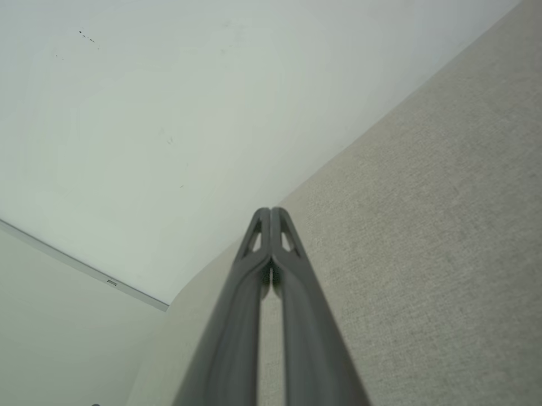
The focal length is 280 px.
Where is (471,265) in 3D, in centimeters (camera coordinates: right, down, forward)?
(13.7, 4.3, 18.6)

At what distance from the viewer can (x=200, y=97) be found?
1.982ft

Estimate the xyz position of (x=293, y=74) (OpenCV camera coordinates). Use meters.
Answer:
(0.046, -0.261, 0.553)

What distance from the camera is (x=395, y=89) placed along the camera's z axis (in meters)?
0.55

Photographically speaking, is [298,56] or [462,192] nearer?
[462,192]

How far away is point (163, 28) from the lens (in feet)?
1.75

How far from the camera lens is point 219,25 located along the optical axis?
51.6cm

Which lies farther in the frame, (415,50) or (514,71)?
(415,50)

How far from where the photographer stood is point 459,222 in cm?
20.9

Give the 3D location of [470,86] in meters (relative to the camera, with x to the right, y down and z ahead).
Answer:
(0.216, -0.127, 0.292)

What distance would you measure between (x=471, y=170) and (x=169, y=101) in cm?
59.6

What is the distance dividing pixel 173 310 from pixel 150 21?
0.66 meters

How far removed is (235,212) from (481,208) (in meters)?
0.64

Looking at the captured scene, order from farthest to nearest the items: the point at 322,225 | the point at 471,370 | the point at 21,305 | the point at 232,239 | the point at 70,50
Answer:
the point at 21,305 → the point at 232,239 → the point at 70,50 → the point at 322,225 → the point at 471,370

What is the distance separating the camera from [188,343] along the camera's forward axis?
47.7 cm

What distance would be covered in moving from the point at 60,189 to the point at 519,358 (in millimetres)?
1054

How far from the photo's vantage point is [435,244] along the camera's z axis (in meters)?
0.21

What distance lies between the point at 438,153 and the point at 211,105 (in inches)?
19.14

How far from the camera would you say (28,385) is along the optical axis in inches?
35.18

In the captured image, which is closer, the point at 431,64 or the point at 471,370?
the point at 471,370

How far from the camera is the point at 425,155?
11.09 inches

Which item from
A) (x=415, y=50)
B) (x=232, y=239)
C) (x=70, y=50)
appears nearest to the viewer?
(x=415, y=50)

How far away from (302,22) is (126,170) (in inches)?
22.74
